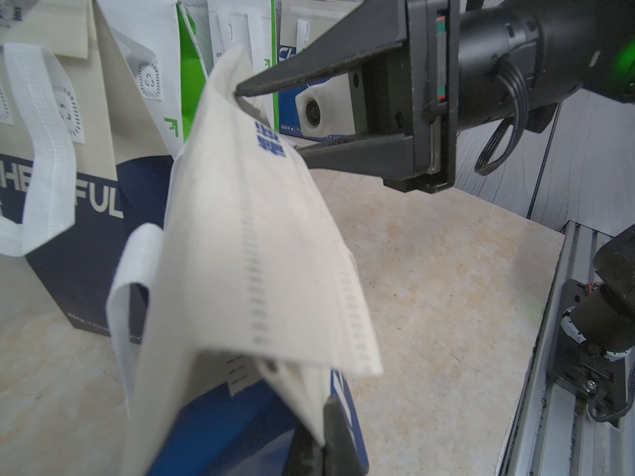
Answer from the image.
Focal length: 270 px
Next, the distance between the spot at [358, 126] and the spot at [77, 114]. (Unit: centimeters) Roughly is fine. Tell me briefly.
The distance is about 16 cm.
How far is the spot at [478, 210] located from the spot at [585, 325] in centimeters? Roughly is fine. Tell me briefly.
I'd say 28 cm.
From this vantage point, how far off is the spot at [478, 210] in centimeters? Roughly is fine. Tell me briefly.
Roughly 57 cm.
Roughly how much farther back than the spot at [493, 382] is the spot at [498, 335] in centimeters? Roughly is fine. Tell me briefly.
About 5 cm further away.
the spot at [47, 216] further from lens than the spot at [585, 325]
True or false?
False.
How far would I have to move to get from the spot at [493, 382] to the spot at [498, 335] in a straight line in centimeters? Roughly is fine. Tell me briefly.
Close to 7 cm.
